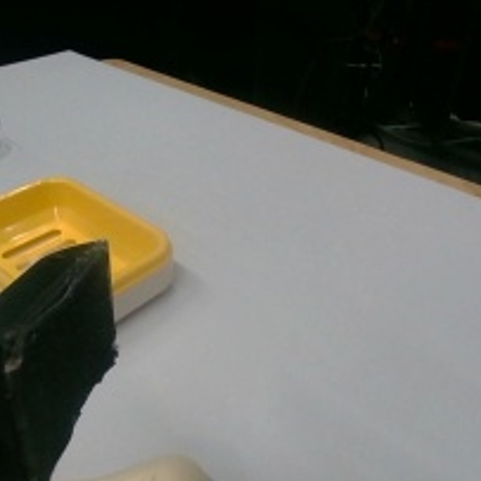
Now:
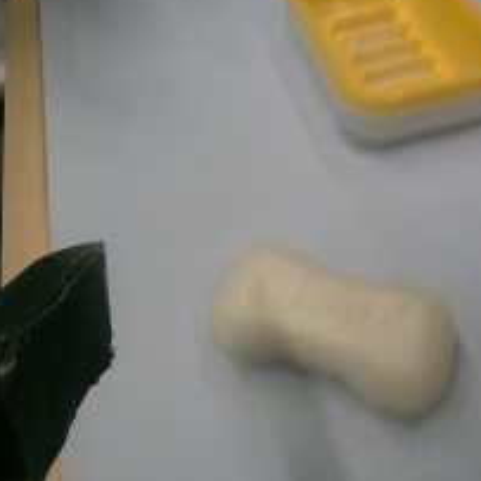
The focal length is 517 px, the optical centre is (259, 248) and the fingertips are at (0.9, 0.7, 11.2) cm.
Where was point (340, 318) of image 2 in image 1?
out of view
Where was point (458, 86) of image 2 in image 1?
[131, 273]
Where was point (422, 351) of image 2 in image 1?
out of view
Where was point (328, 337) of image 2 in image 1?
out of view
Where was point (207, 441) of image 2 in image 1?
out of view
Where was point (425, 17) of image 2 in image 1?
[85, 231]
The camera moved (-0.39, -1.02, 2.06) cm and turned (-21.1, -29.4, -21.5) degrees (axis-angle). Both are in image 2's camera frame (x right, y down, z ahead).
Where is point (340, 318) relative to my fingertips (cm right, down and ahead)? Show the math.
In image 1: out of view, so can't triangulate
Depth by eye ~ 18.8 cm
Right of the camera = (x - centre x) * depth / focal length = (340 - 259) * 18.8 / 517 = 2.9 cm
Down from the camera = (y - centre y) * depth / focal length = (318 - 248) * 18.8 / 517 = 2.5 cm
Offset = (right, down, depth) - fingertips = (2.9, 2.5, 18.8) - (0.9, 0.7, 11.2) = (2.0, 1.8, 7.6) cm
Is that point where the fingertips would close? no
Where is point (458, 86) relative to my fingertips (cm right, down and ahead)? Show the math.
In image 1: (131, 273)
Lens distortion: small, but there's too little parallax to triangulate reliably
Depth by eye ~ 24.5 cm
Right of the camera = (x - centre x) * depth / focal length = (458 - 259) * 24.5 / 517 = 9.4 cm
Down from the camera = (y - centre y) * depth / focal length = (86 - 248) * 24.5 / 517 = -7.7 cm
Offset = (right, down, depth) - fingertips = (9.4, -7.7, 24.5) - (0.9, 0.7, 11.2) = (8.5, -8.4, 13.3) cm
Is that point where the fingertips would close? no
